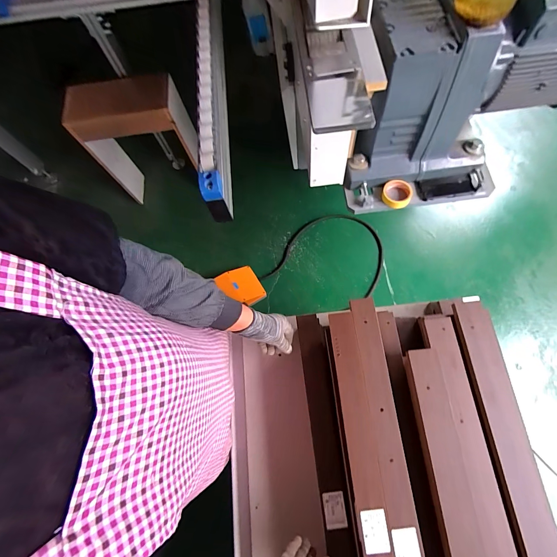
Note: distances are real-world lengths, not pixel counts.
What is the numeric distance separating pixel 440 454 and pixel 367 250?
3.611ft

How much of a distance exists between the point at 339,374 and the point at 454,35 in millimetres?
790

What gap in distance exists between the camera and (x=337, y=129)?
0.598 metres

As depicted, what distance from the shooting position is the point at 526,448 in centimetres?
53.4

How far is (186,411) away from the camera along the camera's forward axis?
0.298 meters

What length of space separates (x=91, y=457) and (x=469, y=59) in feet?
3.151

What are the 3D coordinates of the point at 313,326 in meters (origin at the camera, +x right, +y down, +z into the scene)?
(0.082, 0.113, 0.666)

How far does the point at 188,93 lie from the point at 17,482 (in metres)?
1.513

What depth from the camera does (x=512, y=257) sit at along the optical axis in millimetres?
1482

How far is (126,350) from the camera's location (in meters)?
0.248

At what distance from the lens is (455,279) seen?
4.755 feet

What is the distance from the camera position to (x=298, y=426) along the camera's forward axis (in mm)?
775

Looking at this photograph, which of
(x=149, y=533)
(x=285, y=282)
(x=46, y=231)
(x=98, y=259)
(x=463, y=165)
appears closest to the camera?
(x=149, y=533)

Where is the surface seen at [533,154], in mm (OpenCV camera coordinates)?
(1487, -714, 1668)

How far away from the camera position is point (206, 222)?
1724 mm

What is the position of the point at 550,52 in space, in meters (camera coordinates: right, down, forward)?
(0.667, -0.548, 0.714)

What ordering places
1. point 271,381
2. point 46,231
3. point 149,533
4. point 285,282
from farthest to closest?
point 285,282 > point 271,381 > point 46,231 > point 149,533

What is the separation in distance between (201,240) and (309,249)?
0.623 meters

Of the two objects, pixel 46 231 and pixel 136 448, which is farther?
pixel 46 231

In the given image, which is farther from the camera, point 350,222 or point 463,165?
point 350,222

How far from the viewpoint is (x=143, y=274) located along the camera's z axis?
392 mm

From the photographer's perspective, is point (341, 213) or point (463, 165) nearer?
point (463, 165)

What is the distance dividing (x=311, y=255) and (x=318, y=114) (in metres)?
0.789
